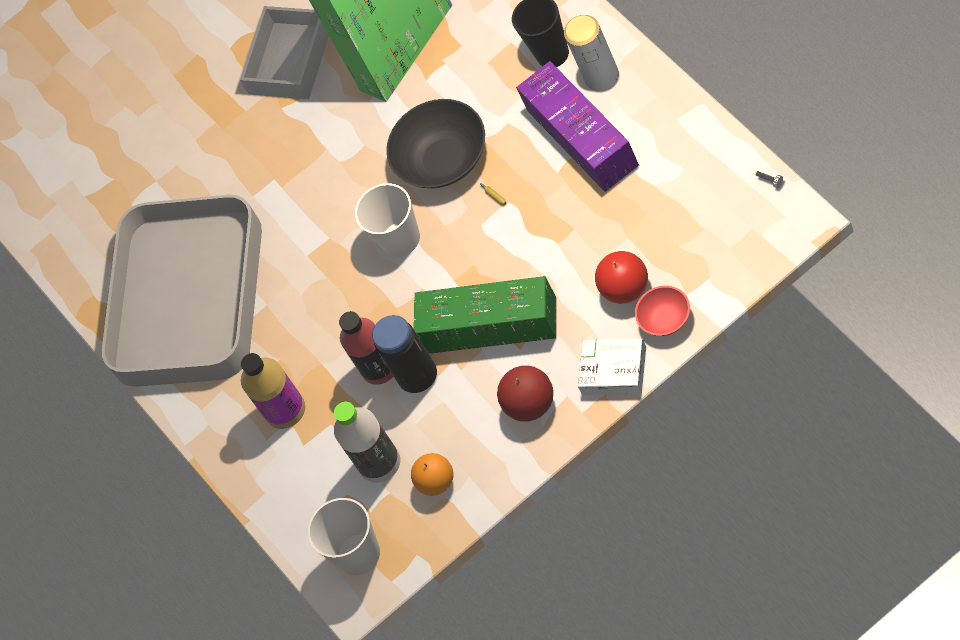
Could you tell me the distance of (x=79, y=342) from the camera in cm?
549.2

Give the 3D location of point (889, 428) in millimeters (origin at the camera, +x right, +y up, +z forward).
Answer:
(660, -175, 4988)

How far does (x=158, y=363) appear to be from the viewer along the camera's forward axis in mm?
4588

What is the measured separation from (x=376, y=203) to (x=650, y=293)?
44.3 centimetres

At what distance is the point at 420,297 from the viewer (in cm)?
444.5

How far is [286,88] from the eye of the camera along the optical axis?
15.525 feet

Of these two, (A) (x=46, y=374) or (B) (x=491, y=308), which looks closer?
(B) (x=491, y=308)

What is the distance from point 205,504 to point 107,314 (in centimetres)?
74.5

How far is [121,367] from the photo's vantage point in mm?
4603

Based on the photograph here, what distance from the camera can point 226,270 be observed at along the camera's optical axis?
4634mm

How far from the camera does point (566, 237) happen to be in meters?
4.504

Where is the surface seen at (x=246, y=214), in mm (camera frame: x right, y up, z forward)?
(-352, 159, 4672)

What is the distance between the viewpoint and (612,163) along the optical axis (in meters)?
4.483

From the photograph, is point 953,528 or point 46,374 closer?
point 953,528

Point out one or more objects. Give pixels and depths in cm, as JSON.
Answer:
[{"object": "cup", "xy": [344, 535], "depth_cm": 435.4}, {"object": "tray", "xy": [182, 291], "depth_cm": 463.8}]

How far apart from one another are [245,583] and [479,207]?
3.085 feet

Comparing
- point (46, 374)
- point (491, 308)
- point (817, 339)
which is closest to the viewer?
point (491, 308)

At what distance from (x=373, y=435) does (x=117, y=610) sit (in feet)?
3.530
